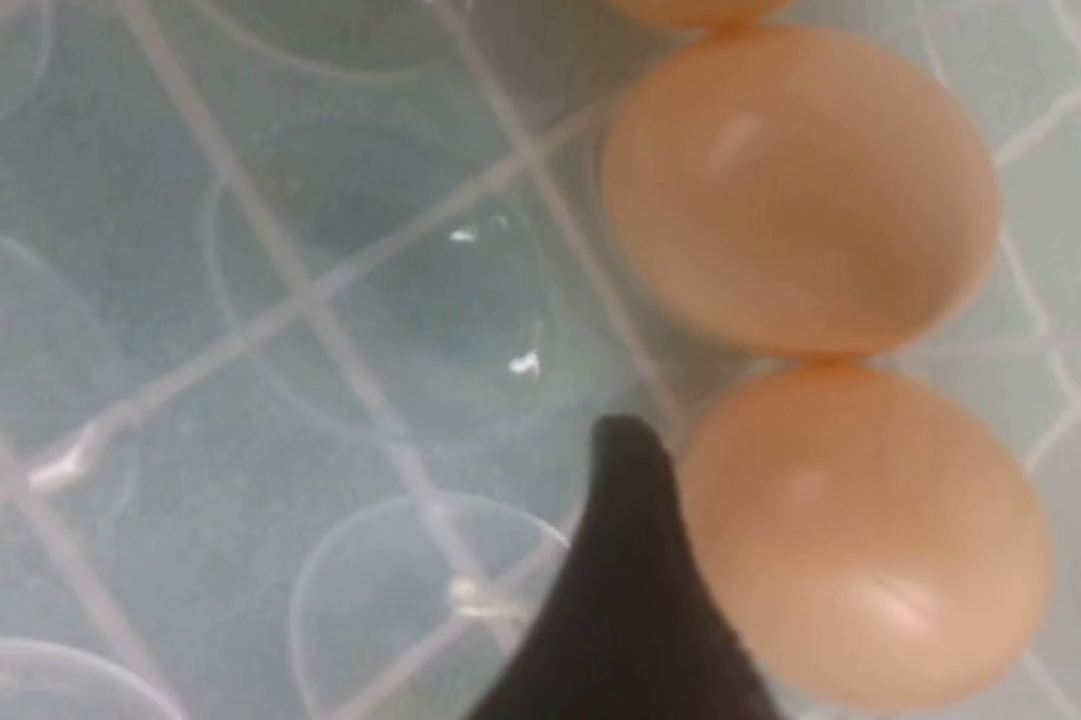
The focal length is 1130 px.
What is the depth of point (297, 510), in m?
0.147
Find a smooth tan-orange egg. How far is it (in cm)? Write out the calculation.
Position in the image: (801, 188)
Edges: (602, 191), (997, 191)
Size in pixels = 997 − 602 = 395 px
True size ≈ 5.3 cm
Distance = focal length × true size ÷ size in pixels = 1130 × 5.3 ÷ 395 = 15.2 cm
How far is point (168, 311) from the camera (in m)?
0.142
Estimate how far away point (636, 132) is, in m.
0.153
